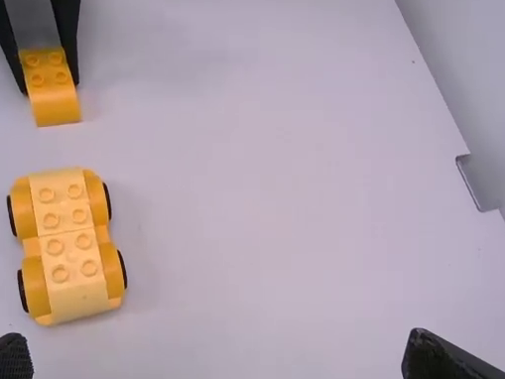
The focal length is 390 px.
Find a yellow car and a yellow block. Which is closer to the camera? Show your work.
Yellow car: pixel (71, 275), depth ≈ 22.1 cm
Yellow block: pixel (52, 92), depth ≈ 27.2 cm
Comparison: 22.1 < 27.2
Answer: yellow car
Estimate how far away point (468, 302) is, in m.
0.355
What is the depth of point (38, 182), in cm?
23.3
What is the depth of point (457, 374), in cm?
7.4
